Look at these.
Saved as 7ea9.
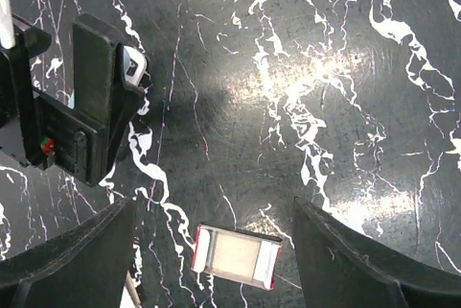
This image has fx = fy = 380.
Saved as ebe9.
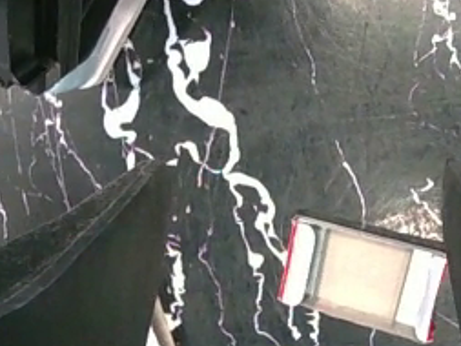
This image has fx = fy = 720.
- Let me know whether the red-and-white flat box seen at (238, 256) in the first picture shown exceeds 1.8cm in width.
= Yes.
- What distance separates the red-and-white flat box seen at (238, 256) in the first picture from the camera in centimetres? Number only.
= 31.5
